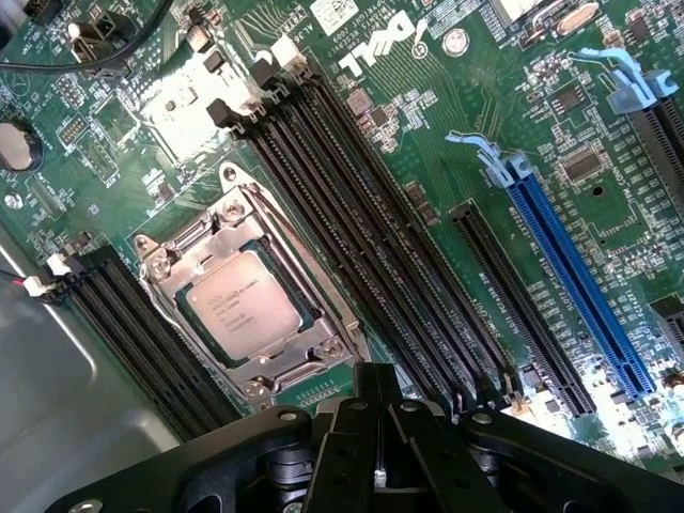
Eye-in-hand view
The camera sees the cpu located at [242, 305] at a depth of 7 in.
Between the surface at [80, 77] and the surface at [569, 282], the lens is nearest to the surface at [569, 282].
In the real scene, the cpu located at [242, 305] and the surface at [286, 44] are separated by 4 in, point to point.
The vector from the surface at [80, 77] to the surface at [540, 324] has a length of 8 in.
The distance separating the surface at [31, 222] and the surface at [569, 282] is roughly 9 in.
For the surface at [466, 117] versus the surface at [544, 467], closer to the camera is the surface at [544, 467].
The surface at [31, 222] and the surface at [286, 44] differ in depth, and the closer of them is the surface at [286, 44].
